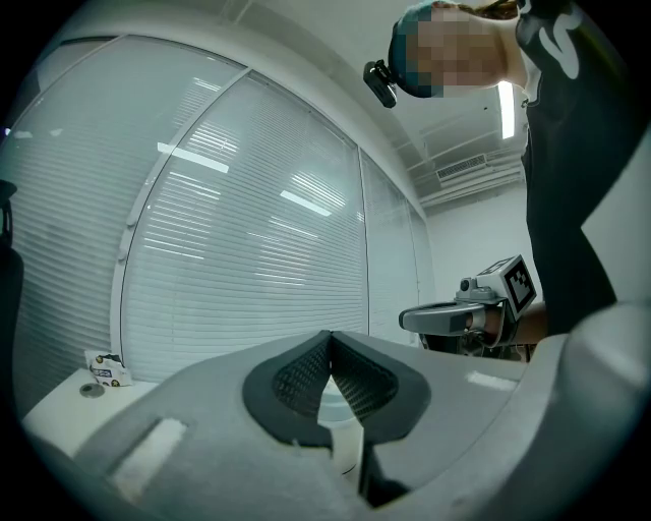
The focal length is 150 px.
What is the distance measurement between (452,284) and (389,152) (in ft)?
7.767

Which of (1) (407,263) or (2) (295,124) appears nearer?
(2) (295,124)

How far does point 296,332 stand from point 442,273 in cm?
279.6

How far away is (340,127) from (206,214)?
4.189 feet

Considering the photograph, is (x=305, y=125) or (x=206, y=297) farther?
(x=305, y=125)

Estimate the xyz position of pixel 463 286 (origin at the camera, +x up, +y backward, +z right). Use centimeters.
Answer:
(-4.3, -19.5, 21.7)

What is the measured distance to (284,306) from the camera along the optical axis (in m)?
0.578

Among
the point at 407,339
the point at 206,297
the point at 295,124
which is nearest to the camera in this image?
the point at 206,297

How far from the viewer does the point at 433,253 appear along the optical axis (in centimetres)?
251.8

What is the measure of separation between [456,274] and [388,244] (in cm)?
197.3

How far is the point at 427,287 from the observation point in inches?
78.63

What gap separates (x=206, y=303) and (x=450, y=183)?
10.889ft

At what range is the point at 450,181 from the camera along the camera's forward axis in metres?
2.033

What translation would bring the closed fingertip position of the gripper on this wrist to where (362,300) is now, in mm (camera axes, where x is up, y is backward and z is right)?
(-196, -786, 209)

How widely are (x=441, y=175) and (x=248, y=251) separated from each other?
117.62 inches

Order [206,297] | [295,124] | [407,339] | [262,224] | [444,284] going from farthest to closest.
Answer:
[444,284], [407,339], [295,124], [262,224], [206,297]

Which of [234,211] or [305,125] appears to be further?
[305,125]

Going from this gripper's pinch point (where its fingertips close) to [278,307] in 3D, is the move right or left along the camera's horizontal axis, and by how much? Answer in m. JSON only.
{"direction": "left", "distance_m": 0.194}

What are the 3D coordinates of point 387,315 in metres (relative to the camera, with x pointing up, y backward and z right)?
(-0.419, -1.057, 0.447)

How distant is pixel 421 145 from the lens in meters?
1.943

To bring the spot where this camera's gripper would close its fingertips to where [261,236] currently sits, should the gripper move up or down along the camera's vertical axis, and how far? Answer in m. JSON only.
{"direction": "up", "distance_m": 0.142}

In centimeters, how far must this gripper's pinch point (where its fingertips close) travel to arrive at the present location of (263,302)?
49.2

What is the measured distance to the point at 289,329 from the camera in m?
0.573

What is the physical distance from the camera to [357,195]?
3.471 feet

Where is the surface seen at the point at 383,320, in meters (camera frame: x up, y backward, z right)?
(-0.434, -1.020, 0.411)

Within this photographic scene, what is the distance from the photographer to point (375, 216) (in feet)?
3.883

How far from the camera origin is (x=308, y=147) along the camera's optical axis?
2.672 feet
